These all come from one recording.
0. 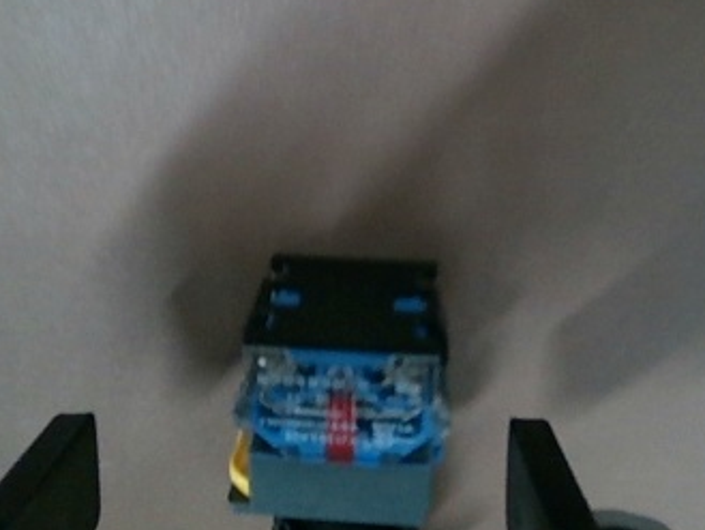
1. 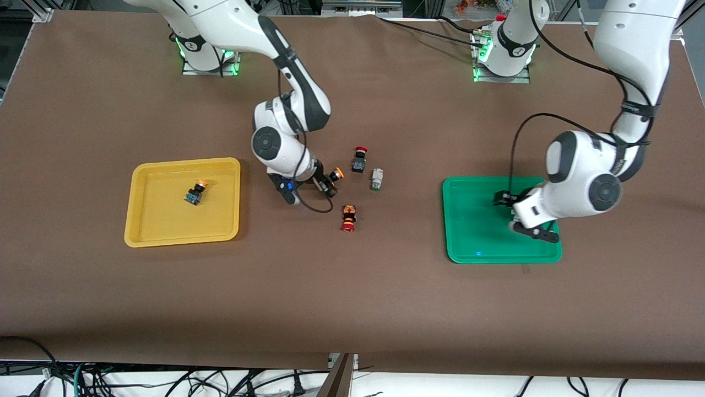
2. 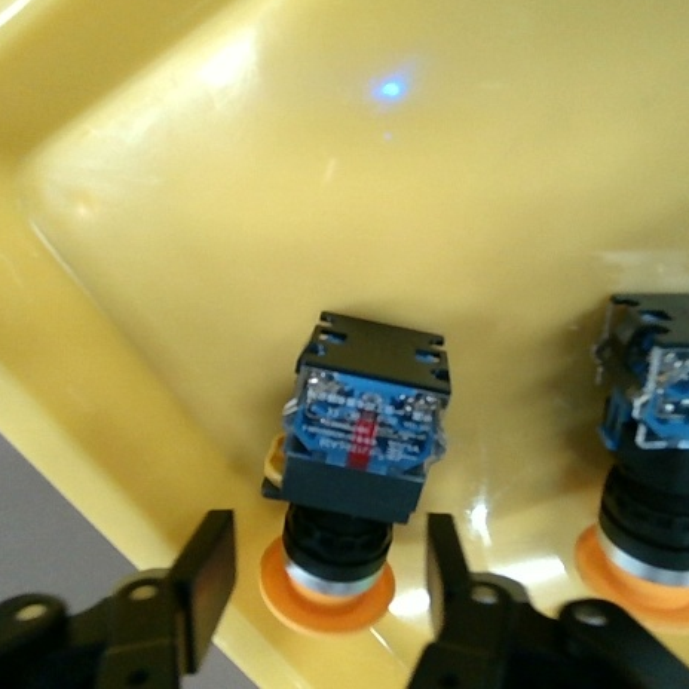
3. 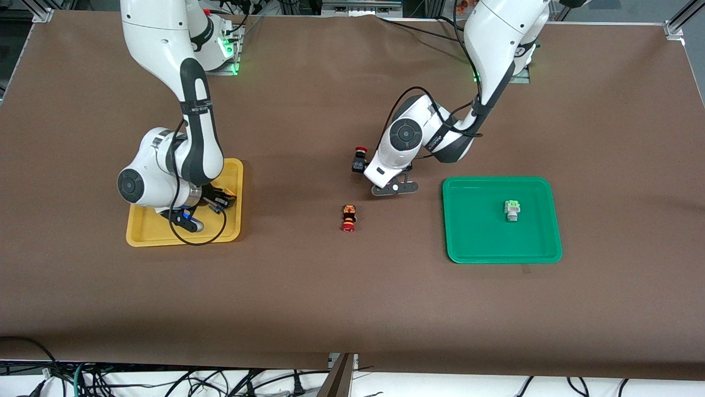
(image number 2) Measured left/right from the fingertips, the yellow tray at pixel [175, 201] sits 1.4 in to the left.
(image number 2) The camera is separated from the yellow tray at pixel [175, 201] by 5.3 in.
